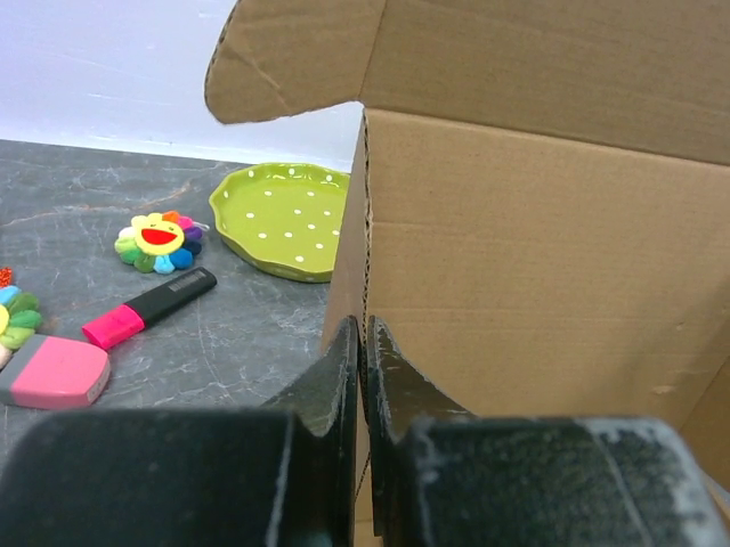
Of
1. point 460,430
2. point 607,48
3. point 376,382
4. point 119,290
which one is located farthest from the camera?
point 119,290

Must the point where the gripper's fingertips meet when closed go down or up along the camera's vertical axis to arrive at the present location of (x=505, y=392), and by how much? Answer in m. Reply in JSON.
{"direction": "down", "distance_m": 0.044}

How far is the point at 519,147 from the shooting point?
16.4cm

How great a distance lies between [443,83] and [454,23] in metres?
0.02

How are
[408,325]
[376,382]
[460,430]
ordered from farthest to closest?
[408,325] → [376,382] → [460,430]

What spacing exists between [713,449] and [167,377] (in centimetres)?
35.5

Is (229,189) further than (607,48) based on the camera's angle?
Yes

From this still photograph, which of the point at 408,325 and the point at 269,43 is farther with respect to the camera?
the point at 408,325

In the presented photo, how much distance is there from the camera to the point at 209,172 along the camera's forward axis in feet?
1.70

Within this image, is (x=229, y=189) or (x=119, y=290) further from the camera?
(x=229, y=189)

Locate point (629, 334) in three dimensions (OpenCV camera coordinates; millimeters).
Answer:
(139, 32, 239)

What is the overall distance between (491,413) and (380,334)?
0.14m

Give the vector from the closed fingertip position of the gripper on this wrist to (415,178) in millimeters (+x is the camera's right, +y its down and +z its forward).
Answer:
(18, -53, 11)

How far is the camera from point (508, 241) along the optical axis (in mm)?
187

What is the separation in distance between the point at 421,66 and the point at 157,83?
464 mm

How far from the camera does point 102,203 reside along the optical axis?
1.429 ft

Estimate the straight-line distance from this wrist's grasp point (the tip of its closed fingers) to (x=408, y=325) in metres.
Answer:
0.05

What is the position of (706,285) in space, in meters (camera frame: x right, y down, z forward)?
(0.175, 0.006, 0.231)

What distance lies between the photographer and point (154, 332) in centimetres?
33.9

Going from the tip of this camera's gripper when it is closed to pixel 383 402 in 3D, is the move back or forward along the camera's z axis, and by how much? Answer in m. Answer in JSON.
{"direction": "back", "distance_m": 0.067}

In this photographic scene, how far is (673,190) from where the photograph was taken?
7.54 inches

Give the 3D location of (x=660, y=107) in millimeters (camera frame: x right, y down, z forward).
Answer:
(107, -62, 163)

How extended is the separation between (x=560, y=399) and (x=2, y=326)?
352 mm

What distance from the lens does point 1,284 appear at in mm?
328

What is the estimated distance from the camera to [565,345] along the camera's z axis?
23.2 cm

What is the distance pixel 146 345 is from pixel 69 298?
3.09 inches

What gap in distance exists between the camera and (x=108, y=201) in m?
0.44
